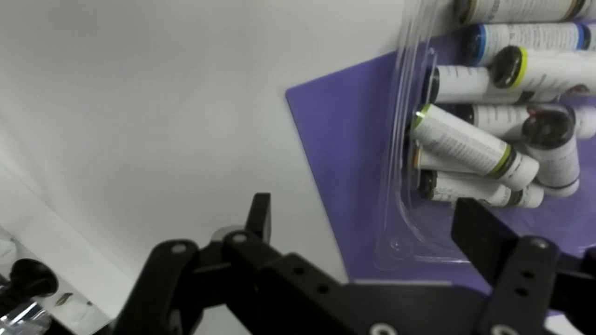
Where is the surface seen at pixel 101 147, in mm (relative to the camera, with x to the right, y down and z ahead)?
(-160, -18, 275)

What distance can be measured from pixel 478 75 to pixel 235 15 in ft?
0.523

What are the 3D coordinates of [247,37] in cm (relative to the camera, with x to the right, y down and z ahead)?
(-3.5, -9.0, 23.4)

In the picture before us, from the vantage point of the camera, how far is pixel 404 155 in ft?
0.838

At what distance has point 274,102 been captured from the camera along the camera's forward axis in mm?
249

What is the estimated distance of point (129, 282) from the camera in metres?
0.322

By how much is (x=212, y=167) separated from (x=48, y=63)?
0.140 m

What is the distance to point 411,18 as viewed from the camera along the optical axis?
0.721ft

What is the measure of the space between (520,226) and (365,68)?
175 mm

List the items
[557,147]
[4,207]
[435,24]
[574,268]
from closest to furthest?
[574,268], [557,147], [435,24], [4,207]

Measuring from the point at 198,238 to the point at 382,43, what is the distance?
0.216 m

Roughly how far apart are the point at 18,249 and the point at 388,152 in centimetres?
30.5

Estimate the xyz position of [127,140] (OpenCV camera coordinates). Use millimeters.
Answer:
(-136, -23, 271)

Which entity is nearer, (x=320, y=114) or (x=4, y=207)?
(x=320, y=114)

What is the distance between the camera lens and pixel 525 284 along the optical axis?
8.8cm

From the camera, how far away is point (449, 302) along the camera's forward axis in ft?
0.294

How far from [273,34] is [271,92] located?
0.128 feet

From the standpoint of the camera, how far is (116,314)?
0.986ft

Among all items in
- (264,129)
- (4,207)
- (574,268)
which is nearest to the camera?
(574,268)

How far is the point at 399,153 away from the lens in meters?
0.255

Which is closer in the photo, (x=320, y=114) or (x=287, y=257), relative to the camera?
(x=287, y=257)

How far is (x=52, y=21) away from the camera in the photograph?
0.242m

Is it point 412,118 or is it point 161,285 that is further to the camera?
point 412,118
